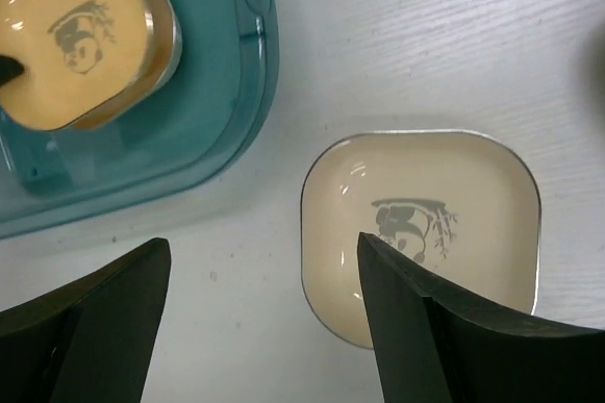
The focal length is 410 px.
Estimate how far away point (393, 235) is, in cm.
29.3
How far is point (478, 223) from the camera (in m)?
0.273
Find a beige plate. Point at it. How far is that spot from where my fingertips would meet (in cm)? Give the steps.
Where the fingertips would meet: at (263, 244), depth: about 14.9 cm
Beige plate: at (450, 198), depth: about 27.8 cm
Ahead = object depth - fingertip depth = 27.8 - 14.9 = 12.9 cm
Right of the fingertips: about 12.2 cm
Down from the fingertips: about -1.5 cm
Total distance = sqrt(ahead^2 + right^2 + down^2) = sqrt(12.9^2 + 12.2^2 + (-1.5)^2) = 17.8 cm
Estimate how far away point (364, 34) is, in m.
0.288
